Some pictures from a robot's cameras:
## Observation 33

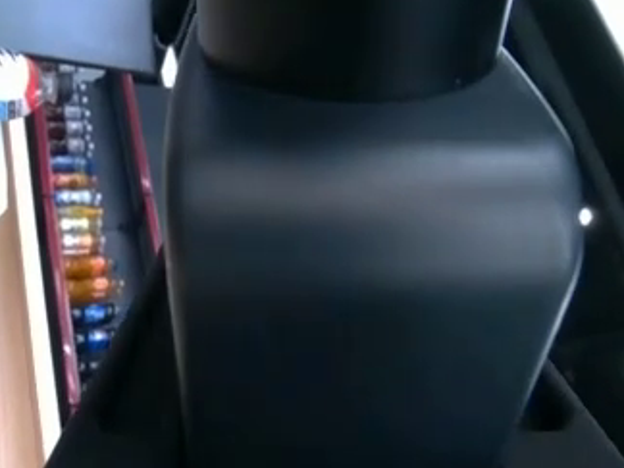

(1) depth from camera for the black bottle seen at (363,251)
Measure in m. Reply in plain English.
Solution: I'd say 0.055 metres.
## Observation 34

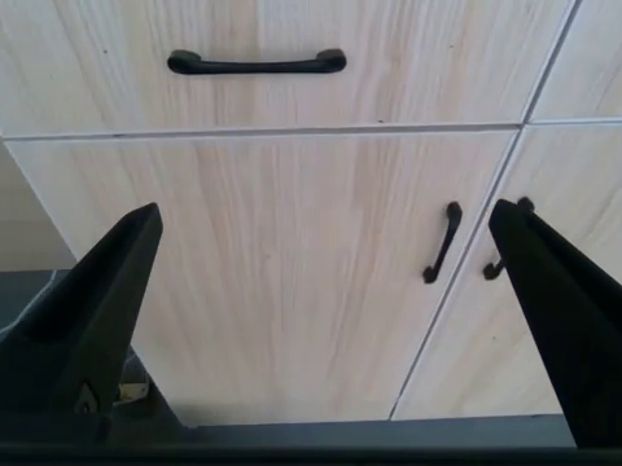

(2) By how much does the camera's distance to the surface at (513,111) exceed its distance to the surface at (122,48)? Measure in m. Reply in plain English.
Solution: Depth difference is 0.088 metres.
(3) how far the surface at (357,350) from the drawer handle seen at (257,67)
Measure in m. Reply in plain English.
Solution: About 0.555 metres.
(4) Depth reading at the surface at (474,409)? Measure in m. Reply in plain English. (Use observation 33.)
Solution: Maybe 0.066 metres.
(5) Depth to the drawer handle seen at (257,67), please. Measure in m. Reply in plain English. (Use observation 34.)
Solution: 0.315 metres from the camera.
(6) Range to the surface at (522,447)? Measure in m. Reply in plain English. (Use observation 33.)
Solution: Depth: 0.080 metres.
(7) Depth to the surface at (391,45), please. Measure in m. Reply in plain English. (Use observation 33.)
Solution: I'd say 0.059 metres.
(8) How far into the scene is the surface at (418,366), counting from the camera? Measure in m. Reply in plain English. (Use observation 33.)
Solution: Depth: 0.061 metres.
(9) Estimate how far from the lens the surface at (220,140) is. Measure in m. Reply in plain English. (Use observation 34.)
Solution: It's roughly 0.379 metres from the lens.
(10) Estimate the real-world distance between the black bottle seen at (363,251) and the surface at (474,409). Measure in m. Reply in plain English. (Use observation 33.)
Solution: roughly 0.023 metres
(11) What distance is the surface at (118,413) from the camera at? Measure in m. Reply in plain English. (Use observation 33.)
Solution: 0.081 metres from the camera.
